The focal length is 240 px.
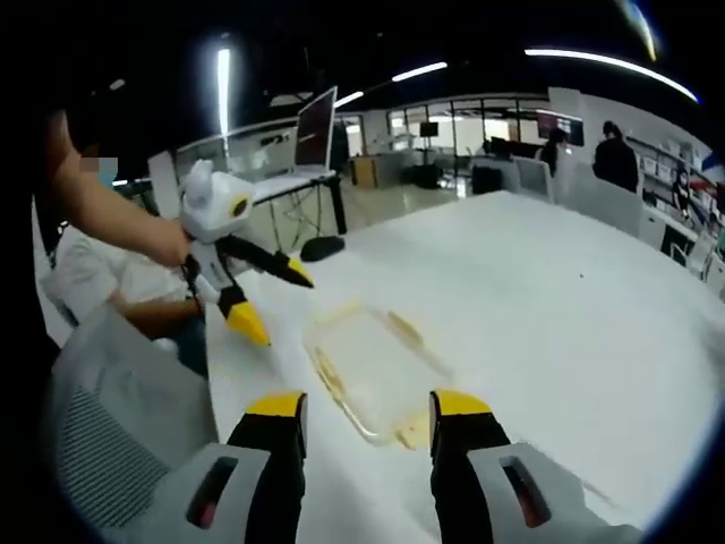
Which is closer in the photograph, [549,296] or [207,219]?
[207,219]

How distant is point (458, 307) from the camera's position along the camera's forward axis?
0.308 m

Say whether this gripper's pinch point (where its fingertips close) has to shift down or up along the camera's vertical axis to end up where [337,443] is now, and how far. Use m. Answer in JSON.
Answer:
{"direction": "down", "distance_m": 0.089}

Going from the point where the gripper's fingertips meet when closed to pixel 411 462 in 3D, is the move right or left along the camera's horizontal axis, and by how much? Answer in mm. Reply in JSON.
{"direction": "right", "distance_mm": 25}

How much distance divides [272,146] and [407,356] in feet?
18.016

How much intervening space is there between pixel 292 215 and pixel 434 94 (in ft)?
16.926

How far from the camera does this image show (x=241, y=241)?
26.4 centimetres

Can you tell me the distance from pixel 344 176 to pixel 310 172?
5.080 m

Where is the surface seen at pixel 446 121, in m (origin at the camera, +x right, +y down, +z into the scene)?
(1.774, -3.477, 4.287)

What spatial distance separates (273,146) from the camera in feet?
14.338

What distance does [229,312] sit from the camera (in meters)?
0.201

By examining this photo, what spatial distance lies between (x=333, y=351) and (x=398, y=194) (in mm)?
4212

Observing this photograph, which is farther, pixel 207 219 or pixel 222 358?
pixel 222 358

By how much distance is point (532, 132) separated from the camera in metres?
3.055

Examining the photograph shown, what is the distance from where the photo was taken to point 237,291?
0.700ft

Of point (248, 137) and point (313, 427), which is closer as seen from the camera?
point (313, 427)

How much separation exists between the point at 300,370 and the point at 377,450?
0.126 metres

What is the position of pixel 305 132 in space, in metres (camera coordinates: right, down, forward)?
(-0.205, -0.481, 0.664)

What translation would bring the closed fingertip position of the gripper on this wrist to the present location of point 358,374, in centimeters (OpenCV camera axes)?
(-2.1, 4.7, 10.9)

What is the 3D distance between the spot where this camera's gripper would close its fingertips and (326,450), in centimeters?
11.1

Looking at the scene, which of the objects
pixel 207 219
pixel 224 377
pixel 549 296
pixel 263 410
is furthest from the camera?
pixel 549 296

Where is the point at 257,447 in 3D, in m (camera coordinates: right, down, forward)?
(-0.036, 0.056, 0.058)

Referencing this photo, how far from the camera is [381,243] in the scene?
52.6 centimetres

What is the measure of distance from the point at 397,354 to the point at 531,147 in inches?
188.51

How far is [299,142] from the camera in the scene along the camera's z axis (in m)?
0.718

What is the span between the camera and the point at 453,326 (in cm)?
27.9

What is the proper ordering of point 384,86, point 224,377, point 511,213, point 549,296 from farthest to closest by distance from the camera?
point 384,86 > point 511,213 > point 549,296 > point 224,377
